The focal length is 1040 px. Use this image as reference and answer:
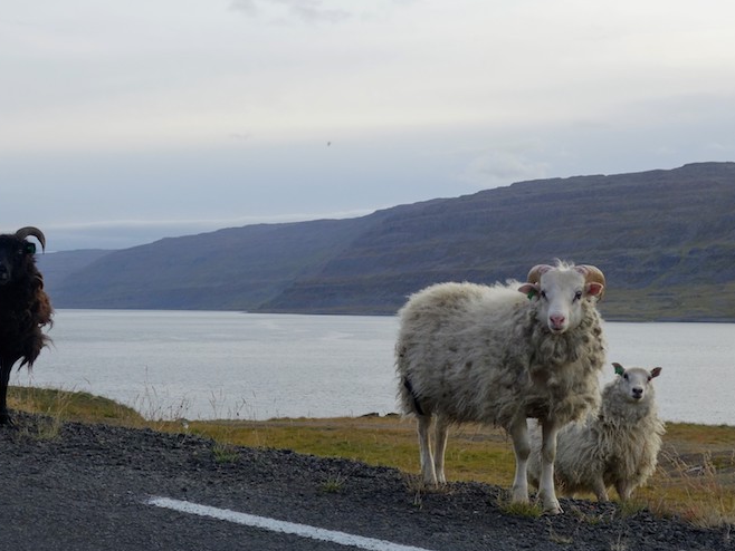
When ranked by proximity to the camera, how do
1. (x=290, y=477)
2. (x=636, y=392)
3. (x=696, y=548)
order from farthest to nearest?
(x=636, y=392)
(x=290, y=477)
(x=696, y=548)

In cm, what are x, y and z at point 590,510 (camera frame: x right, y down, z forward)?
(202, 213, 934)

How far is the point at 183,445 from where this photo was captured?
11.8 metres

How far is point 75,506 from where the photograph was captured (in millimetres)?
8001

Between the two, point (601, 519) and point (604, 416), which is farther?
point (604, 416)

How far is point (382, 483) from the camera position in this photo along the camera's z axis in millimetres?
9956

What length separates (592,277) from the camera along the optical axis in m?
10.0

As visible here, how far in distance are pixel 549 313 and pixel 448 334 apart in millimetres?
1459

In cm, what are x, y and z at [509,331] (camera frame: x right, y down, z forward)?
(134, 53, 974)

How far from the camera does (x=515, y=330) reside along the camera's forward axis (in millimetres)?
9661

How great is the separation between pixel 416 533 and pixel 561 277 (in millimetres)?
3084

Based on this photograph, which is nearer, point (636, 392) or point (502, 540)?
point (502, 540)

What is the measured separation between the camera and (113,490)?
8.72 m

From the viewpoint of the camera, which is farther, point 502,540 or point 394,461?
point 394,461

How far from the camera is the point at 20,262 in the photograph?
1318 cm

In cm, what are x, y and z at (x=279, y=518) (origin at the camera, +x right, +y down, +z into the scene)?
(-66, 182, 783)

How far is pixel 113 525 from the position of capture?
7.39 metres

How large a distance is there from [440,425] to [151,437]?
359cm

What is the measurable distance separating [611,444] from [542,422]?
5850 millimetres

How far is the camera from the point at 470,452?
31699 millimetres

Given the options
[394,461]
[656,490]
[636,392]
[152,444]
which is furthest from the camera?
[394,461]

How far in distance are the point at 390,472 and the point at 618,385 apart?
5.99m

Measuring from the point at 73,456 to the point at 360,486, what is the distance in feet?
10.1
